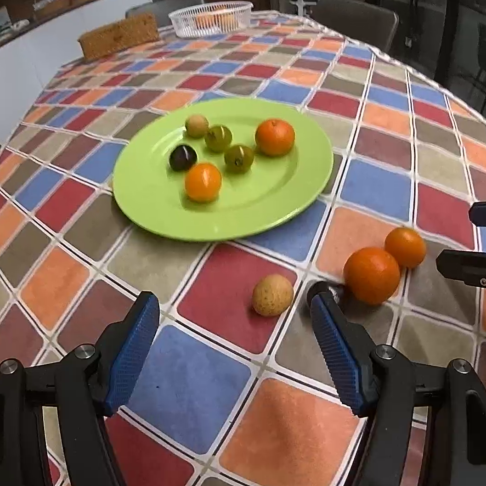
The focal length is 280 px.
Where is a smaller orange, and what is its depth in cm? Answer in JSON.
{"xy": [404, 246], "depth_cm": 17.6}
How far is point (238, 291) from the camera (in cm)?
19.8
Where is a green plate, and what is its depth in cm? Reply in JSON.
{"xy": [284, 206], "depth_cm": 21.9}
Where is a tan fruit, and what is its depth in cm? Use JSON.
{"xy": [272, 294], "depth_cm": 17.0}
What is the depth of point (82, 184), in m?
0.297
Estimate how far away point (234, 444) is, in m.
0.131
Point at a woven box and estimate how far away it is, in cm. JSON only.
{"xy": [118, 35], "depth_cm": 68.2}
